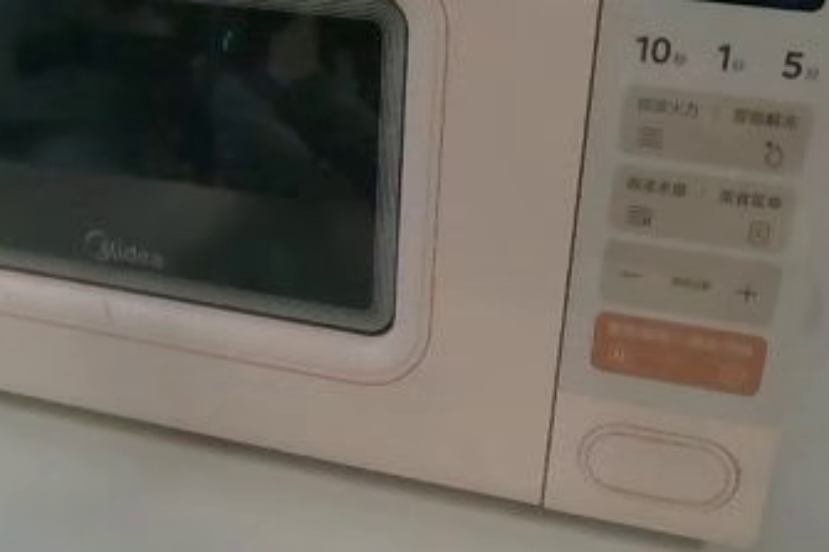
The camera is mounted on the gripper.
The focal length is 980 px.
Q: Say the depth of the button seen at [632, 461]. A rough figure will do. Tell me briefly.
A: Close to 360mm.
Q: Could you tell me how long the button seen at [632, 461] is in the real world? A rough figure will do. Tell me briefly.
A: Looks like 57mm.
